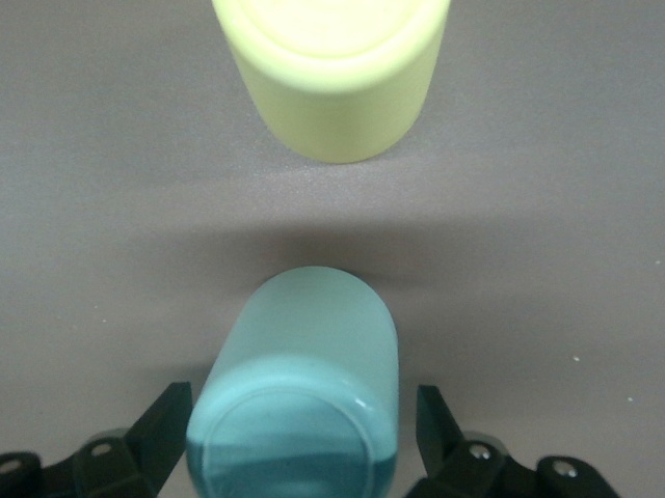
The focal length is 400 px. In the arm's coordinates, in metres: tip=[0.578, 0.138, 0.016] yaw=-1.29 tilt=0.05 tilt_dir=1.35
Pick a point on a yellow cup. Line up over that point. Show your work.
Yellow cup: pixel (333, 84)
Where the gripper would land: (313, 375)
Offset right in the picture ≈ 0.013 m
Offset up in the picture ≈ 0.104 m
Picture right, in the arm's axes = (cos(yaw), sin(yaw)) = (cos(-1.29), sin(-1.29)) = (0.277, -0.961)
Picture up, in the arm's axes = (-sin(yaw), cos(yaw)) = (0.961, 0.277)
Move = offset right * picture right + offset up * picture up = 0.013 * (0.277, -0.961) + 0.104 * (0.961, 0.277) = (0.104, 0.016) m
Goal = tip + move = (0.578, 0.138) + (0.104, 0.016) = (0.682, 0.154) m
Length of the move = sqrt(0.104^2 + 0.016^2) = 0.105 m
Lined up before the move (within 0.02 m)? 0.105 >= 0.02, so no
